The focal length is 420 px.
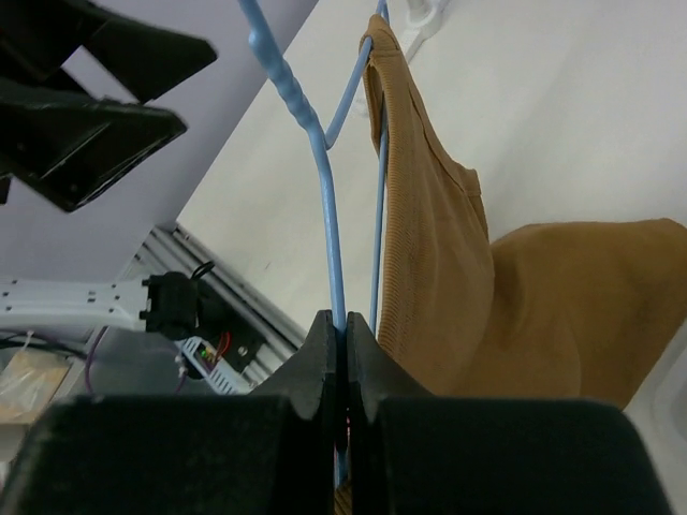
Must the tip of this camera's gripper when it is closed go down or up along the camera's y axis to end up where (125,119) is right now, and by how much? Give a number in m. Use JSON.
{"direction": "up", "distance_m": 0.094}

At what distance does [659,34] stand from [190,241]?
0.793 m

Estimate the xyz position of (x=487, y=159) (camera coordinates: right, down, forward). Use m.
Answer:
(0.189, -0.139, 0.565)

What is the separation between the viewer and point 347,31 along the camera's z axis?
78.0 centimetres

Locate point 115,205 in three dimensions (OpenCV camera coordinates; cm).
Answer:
(-44.7, -10.9, 80.3)

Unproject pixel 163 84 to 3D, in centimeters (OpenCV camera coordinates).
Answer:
(-13.4, -13.0, 30.4)

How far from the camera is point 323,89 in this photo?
0.761 m

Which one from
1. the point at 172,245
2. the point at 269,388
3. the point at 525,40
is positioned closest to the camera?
the point at 269,388

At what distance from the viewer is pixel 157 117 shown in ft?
0.727

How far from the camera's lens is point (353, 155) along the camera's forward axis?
679 mm

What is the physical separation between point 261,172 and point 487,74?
0.412 metres

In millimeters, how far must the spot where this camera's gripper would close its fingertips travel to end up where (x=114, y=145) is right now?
170

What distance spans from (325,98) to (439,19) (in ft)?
0.739

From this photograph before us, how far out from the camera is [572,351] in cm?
38.8

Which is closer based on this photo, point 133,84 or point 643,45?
point 133,84

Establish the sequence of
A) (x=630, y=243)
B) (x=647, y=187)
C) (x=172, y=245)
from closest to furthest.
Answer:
(x=630, y=243) → (x=647, y=187) → (x=172, y=245)

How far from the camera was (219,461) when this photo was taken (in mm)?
31

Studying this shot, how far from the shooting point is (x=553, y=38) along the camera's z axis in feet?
1.881

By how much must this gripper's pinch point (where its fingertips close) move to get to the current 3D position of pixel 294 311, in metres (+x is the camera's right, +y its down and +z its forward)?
(-0.079, 0.056, 0.491)

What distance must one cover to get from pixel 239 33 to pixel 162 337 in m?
0.600

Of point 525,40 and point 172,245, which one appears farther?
point 172,245

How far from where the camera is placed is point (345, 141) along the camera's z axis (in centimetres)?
69.8

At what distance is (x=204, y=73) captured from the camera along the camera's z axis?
80.4cm

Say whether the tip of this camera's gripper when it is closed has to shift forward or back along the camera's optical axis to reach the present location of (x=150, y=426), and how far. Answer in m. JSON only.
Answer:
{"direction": "back", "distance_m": 0.116}

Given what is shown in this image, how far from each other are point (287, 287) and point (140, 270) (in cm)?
38.5

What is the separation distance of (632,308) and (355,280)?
1.094 feet

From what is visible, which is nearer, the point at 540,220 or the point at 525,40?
the point at 540,220
